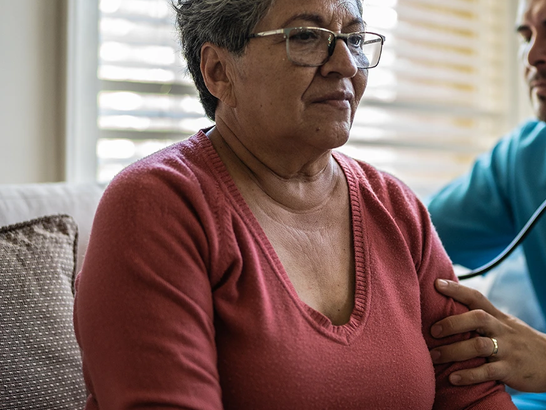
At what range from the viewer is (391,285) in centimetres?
114

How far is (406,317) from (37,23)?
946 millimetres

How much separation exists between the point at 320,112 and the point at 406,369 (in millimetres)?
338

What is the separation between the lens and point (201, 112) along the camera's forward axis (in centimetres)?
192

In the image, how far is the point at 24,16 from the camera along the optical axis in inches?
64.6

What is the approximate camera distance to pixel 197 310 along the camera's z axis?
94 cm

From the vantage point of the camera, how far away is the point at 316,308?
41.9 inches

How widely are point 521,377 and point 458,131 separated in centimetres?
137

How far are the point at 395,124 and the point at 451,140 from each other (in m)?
0.25

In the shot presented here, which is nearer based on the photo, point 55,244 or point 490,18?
point 55,244

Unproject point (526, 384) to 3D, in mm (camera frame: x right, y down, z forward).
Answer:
(368, 262, 1234)

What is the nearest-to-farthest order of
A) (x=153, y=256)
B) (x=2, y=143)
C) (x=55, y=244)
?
(x=153, y=256) → (x=55, y=244) → (x=2, y=143)

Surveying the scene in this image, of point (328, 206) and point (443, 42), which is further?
point (443, 42)

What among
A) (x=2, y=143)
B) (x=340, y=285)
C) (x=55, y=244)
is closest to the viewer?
(x=340, y=285)

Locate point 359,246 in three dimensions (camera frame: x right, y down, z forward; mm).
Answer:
(114, 55, 1137)

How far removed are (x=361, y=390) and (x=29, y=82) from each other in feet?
3.11

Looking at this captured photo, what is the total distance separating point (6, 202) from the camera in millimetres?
1398

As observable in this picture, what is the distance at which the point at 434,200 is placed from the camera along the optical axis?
183cm

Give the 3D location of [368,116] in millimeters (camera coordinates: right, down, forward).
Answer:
(249, -230, 2230)

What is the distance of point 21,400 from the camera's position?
3.84 feet

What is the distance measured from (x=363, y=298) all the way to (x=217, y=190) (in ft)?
0.75

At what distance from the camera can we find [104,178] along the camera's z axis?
1788 mm

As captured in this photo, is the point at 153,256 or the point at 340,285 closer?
the point at 153,256
